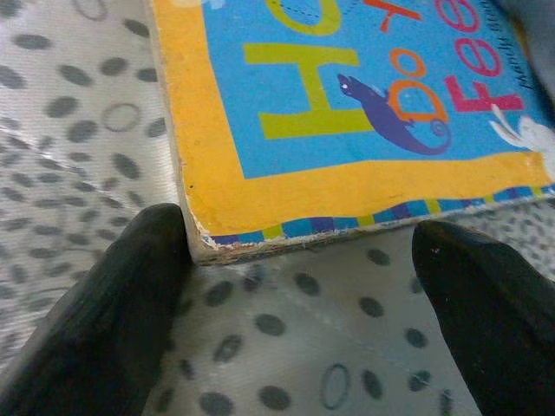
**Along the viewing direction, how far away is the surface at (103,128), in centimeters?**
It's 9.5cm away.

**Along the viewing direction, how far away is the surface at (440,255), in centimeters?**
It's 8.4cm away.

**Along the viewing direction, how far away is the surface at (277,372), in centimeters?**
It's 9.2cm away.

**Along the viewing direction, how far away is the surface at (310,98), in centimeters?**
It's 9.8cm away.

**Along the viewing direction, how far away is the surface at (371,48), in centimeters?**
It's 11.8cm away.

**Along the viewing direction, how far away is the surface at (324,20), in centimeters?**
It's 11.5cm away.

